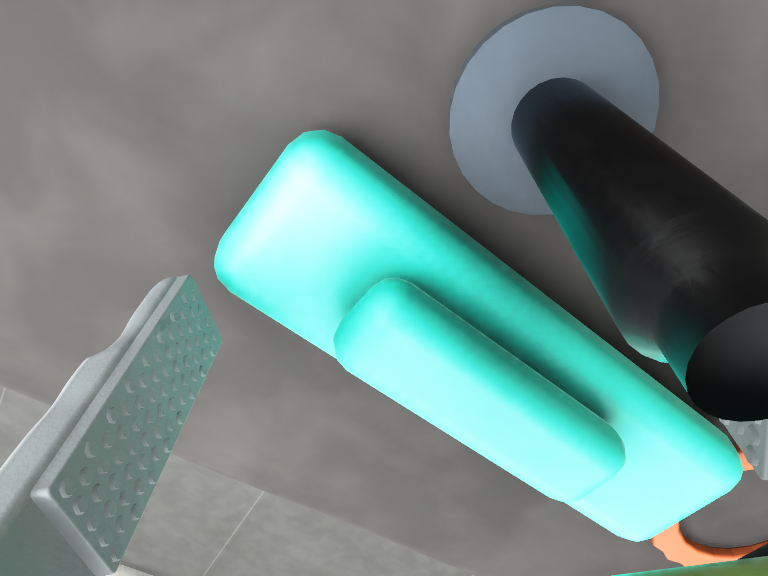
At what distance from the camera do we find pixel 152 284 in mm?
180

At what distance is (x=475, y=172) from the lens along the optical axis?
151mm

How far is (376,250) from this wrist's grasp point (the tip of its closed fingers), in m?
0.007

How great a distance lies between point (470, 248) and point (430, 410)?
0.044 metres

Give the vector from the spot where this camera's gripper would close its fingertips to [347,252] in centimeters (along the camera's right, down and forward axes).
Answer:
(-1.3, -0.4, -0.1)

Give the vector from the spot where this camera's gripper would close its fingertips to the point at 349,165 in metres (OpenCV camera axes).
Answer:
(-0.012, -0.024, -0.008)

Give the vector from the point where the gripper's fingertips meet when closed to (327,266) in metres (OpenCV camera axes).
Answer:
(-0.018, 0.000, 0.001)

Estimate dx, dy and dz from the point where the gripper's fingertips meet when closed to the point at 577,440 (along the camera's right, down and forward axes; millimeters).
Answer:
(48, 46, 6)

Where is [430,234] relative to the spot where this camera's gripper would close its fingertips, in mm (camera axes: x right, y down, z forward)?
(8, -8, 0)

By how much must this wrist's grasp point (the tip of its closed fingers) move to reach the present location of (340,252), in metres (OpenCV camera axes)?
(-0.014, -0.004, -0.001)

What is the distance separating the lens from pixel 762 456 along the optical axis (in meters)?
0.082

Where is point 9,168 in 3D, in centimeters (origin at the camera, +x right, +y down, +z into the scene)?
(-10.6, -3.4, 16.2)

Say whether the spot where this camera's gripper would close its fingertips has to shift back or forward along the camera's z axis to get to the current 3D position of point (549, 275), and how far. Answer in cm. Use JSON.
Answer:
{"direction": "forward", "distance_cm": 2.9}

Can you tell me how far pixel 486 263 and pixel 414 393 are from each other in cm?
3.9

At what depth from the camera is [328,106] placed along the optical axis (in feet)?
0.495

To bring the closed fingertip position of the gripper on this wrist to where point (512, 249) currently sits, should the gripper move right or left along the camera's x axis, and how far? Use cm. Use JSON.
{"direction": "right", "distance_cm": 3.5}

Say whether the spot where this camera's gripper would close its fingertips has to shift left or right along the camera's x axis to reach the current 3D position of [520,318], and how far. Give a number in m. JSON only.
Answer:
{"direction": "right", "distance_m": 0.033}

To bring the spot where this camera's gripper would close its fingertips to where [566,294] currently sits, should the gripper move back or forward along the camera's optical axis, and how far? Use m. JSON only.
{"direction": "forward", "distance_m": 0.032}

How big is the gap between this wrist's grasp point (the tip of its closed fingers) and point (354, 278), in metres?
0.012

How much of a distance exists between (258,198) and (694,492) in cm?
16.4
